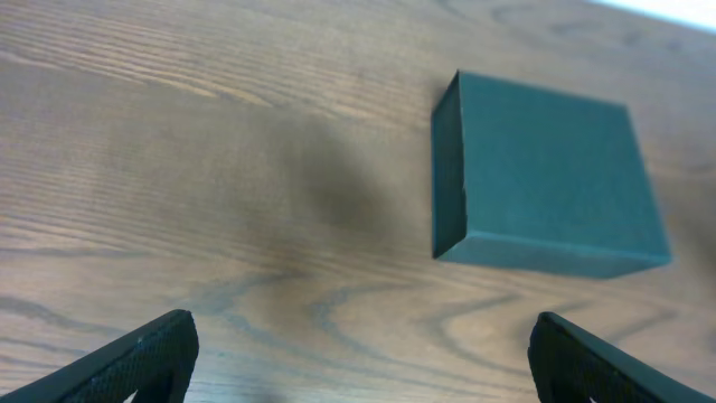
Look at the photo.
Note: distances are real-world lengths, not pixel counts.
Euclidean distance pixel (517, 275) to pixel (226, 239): 0.300 m
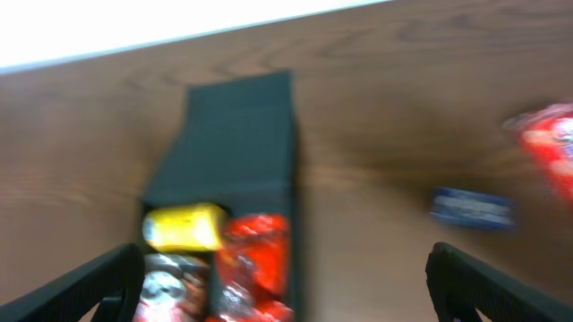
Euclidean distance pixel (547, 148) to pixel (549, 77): 0.146 m
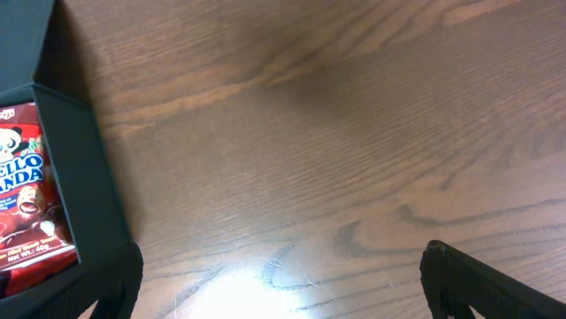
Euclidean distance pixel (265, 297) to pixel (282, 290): 0.020 m
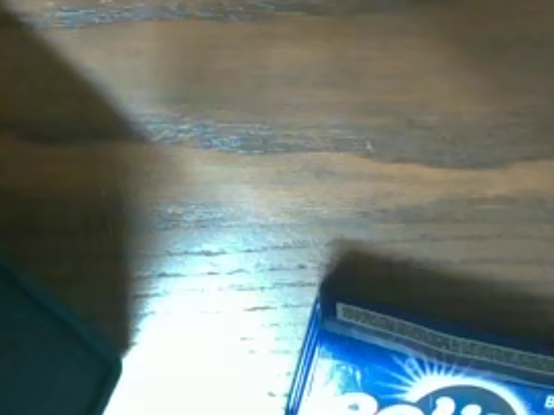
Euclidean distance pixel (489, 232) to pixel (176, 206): 0.074 m
